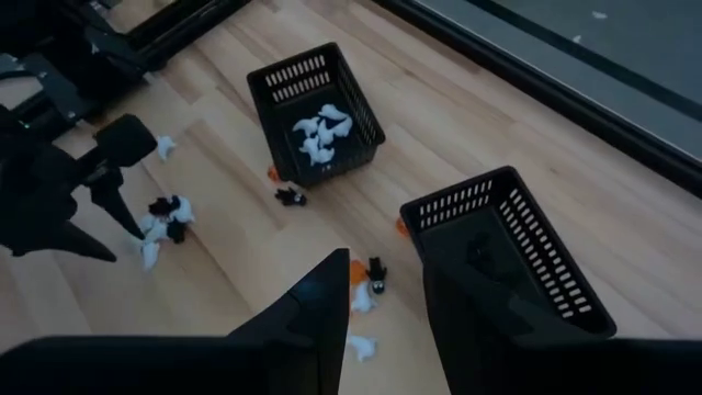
the spot at pixel (376, 92) distance from viewpoint (cm): 45
distance the spot at pixel (467, 60) to the spot at pixel (71, 247) (cm): 47
the spot at pixel (233, 316) camera range (cm): 35
the spot at pixel (439, 90) distance from lens (cm): 44
